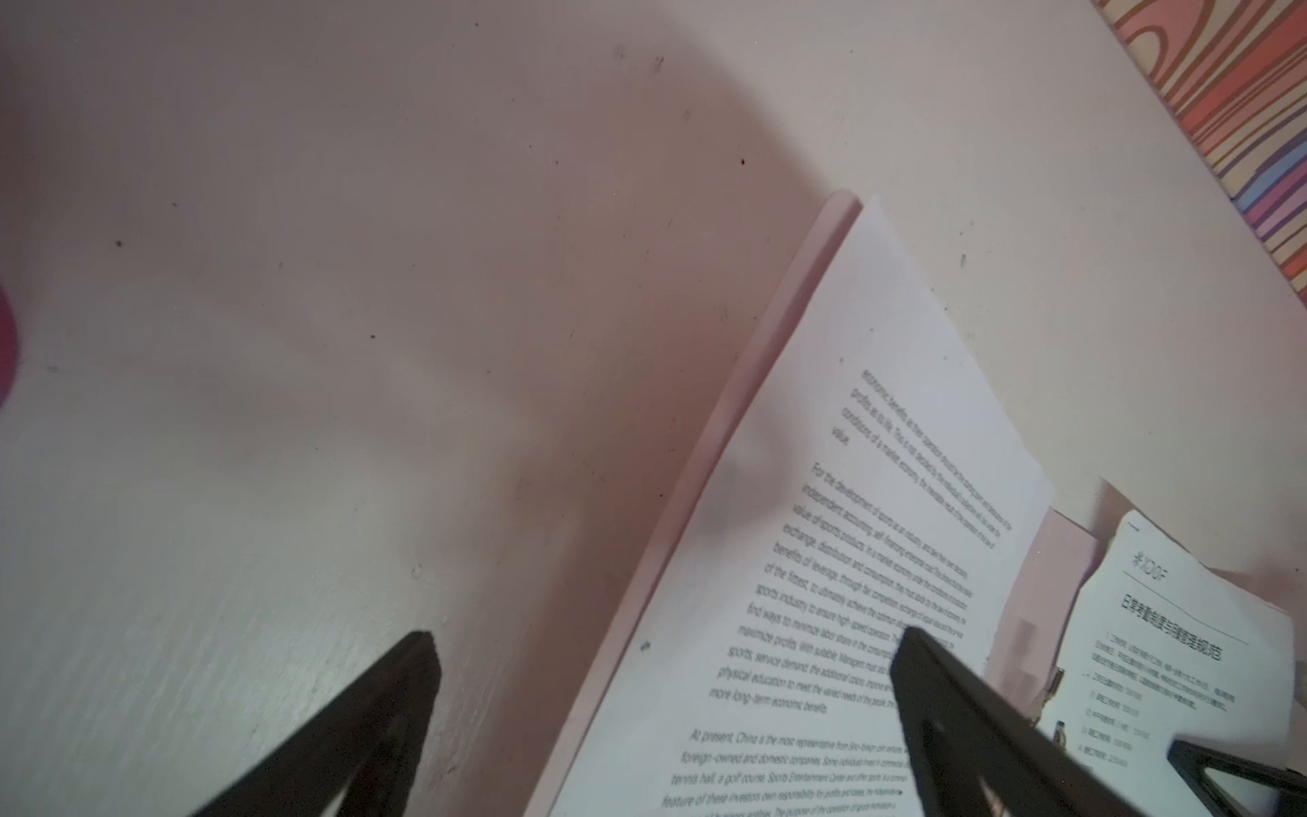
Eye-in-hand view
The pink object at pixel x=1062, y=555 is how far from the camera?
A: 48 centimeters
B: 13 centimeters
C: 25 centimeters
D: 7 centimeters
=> C
